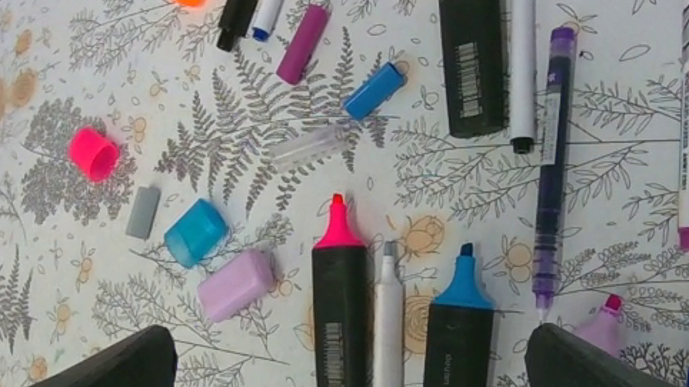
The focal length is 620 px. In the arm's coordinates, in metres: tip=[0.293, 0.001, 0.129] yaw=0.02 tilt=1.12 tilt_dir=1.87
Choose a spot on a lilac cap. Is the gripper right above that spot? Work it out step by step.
Lilac cap: at (290, 72)
Where the gripper would land: (504, 349)
Error right in the picture ≈ -0.103 m
Error up in the picture ≈ 0.144 m
Picture right, in the arm's axes = (cos(yaw), sin(yaw)) = (cos(0.02), sin(0.02)) = (1.000, 0.020)
Picture up, in the arm's axes = (-sin(yaw), cos(yaw)) = (-0.020, 1.000)
Move = error right · picture right + error up · picture up = -0.103 · (1.000, 0.020) + 0.144 · (-0.020, 1.000) = (-0.106, 0.142) m
New position = tip + move = (0.293, 0.001) + (-0.106, 0.142) = (0.187, 0.143) m
Length of the move = √((-0.106)² + 0.142²) = 0.177 m
Lined up (within 0.02 m)? 0.177 ≥ 0.02, so no
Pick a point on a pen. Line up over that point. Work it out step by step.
Pen: at (555, 126)
Where the gripper would land: (504, 349)
Error right in the picture ≈ 0.028 m
Error up in the picture ≈ 0.087 m
Picture right, in the arm's axes = (cos(yaw), sin(yaw)) = (cos(0.02), sin(0.02)) = (1.000, 0.020)
Picture up, in the arm's axes = (-sin(yaw), cos(yaw)) = (-0.020, 1.000)
Move = error right · picture right + error up · picture up = 0.028 · (1.000, 0.020) + 0.087 · (-0.020, 1.000) = (0.026, 0.088) m
New position = tip + move = (0.293, 0.001) + (0.026, 0.088) = (0.319, 0.089) m
Length of the move = √(0.026² + 0.088²) = 0.092 m
Already lined up (within 0.02 m)? 0.092 ≥ 0.02, so no
